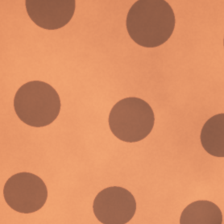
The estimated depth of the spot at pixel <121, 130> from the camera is 15cm.
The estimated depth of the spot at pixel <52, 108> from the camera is 14cm.
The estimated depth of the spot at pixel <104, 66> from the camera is 14cm.
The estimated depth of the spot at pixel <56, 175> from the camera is 15cm.
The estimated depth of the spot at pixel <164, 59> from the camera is 14cm.
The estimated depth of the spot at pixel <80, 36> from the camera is 14cm.
